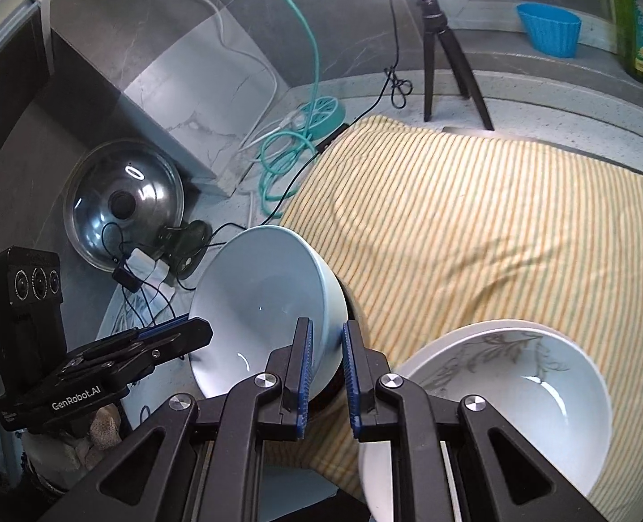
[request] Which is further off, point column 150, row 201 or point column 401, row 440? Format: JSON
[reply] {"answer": "point column 150, row 201"}
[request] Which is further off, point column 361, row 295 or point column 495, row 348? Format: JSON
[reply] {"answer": "point column 361, row 295"}
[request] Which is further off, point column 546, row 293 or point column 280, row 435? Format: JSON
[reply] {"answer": "point column 546, row 293"}
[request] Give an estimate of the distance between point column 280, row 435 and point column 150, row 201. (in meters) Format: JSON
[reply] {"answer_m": 0.627}
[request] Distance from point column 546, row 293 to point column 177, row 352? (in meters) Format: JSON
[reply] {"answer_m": 0.281}
